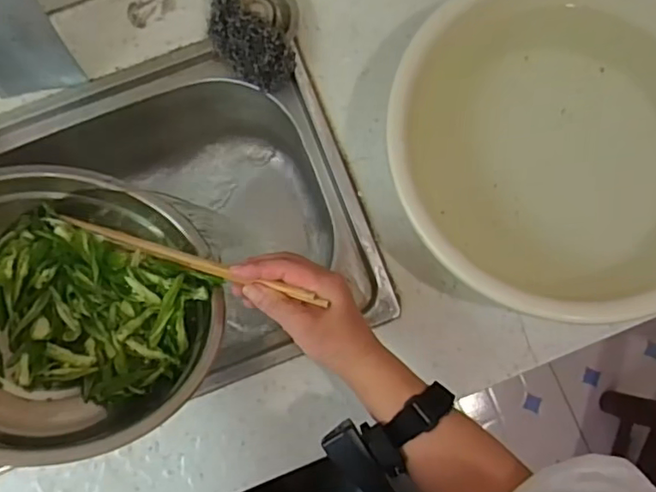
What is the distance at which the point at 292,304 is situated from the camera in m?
0.473

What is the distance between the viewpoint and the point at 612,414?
3.959 ft

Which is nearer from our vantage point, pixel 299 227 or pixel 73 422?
pixel 73 422

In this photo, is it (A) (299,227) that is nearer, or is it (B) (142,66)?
(B) (142,66)

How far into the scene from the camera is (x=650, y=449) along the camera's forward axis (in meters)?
0.993

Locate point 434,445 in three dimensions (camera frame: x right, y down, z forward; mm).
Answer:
(80, 149, 431)

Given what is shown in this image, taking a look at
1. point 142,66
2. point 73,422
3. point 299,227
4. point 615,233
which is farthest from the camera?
point 299,227

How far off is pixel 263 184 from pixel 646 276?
1.538 feet

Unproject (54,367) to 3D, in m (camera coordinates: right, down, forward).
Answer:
(-0.219, 0.098, 0.484)

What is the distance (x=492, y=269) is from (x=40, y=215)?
41.0cm

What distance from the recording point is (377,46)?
2.061ft

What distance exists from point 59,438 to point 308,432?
214mm

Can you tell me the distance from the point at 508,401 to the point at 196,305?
0.990 m

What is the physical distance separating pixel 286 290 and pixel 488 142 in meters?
0.266

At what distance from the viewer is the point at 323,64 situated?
62.7cm

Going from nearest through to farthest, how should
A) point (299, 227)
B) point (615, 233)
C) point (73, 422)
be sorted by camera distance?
point (73, 422) → point (615, 233) → point (299, 227)

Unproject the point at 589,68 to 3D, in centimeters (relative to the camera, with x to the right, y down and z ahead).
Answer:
(26.5, -17.9, 58.5)

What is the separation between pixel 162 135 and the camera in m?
0.776

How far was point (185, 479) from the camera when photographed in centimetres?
55.9

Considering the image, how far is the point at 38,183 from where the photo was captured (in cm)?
58.3

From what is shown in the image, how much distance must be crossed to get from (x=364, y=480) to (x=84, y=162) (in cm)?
54.4

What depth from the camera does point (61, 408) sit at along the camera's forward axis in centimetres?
47.8

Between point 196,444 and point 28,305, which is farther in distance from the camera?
point 196,444
